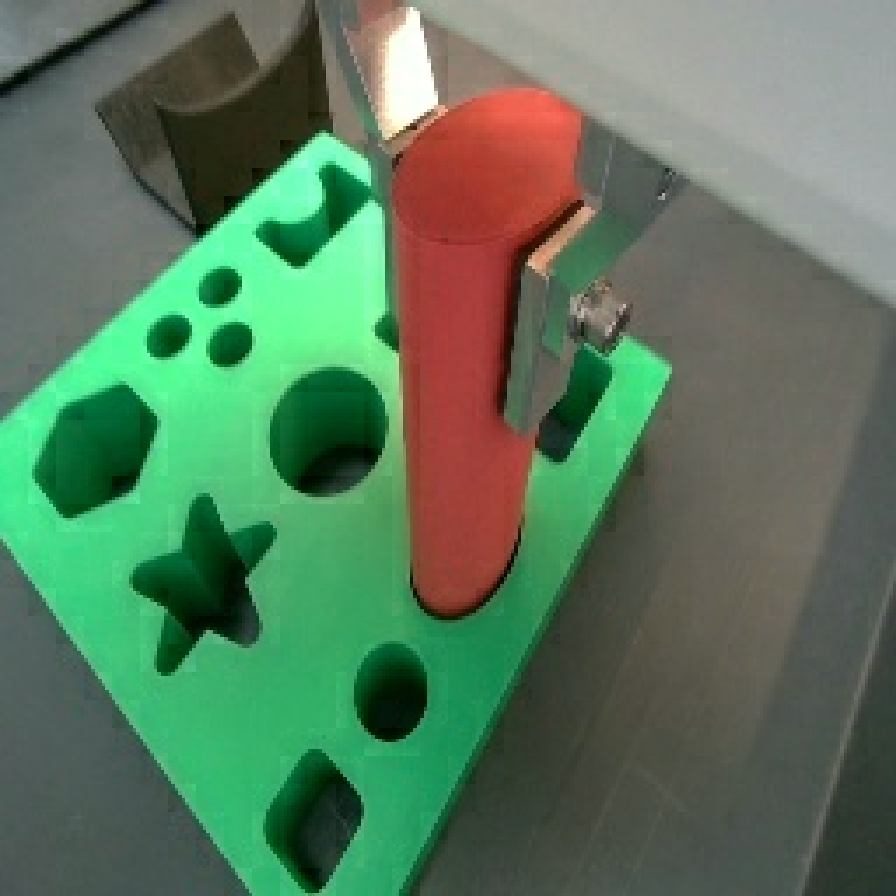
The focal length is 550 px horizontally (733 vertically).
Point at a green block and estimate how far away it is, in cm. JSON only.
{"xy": [264, 631], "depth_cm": 20.6}
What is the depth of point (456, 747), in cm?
18.9
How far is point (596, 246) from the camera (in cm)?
11.1
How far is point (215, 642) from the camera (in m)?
0.204
